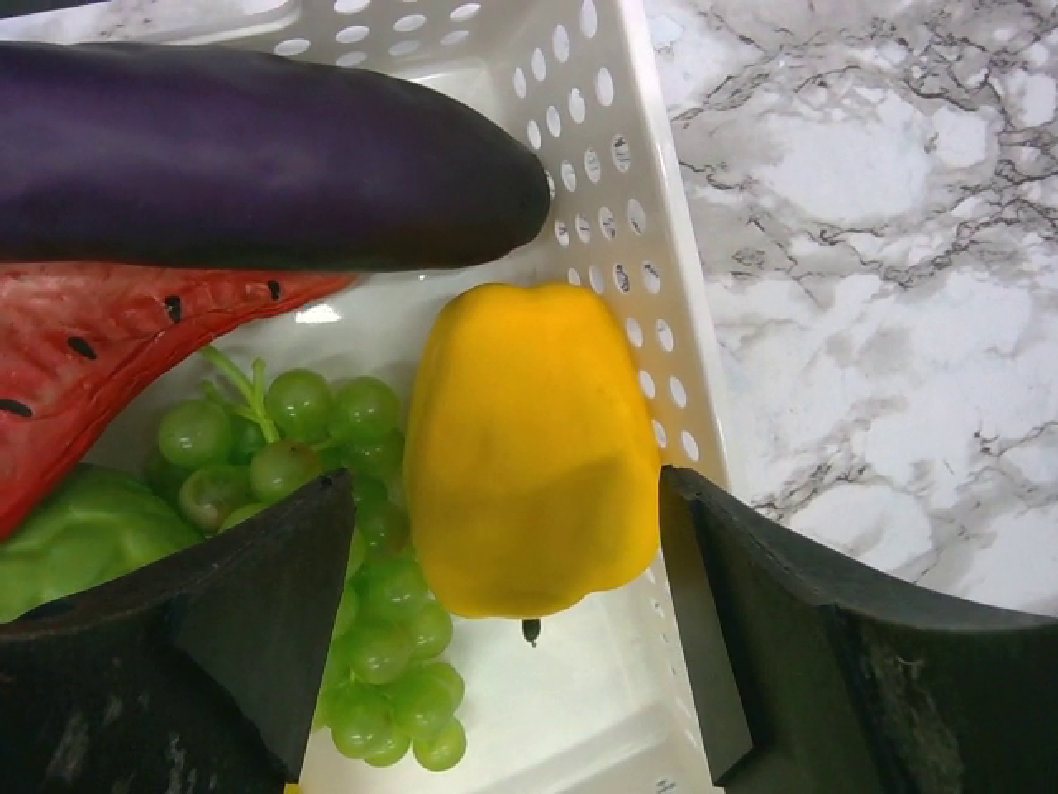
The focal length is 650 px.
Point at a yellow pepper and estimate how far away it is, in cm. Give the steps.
Position in the image: (534, 463)
Edges: (533, 286), (533, 617)
Apparent size = 617 - 286 = 331 px
Actual size ≈ 8.5 cm
Distance from the camera = focal length · actual size / apparent size = 650 · 8.5 / 331 = 16.7 cm
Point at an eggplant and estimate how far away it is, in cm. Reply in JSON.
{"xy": [162, 156], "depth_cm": 11.8}
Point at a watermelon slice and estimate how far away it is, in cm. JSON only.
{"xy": [90, 331], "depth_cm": 14.7}
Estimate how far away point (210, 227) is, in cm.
12.9
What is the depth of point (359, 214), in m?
0.144
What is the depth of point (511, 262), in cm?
21.0
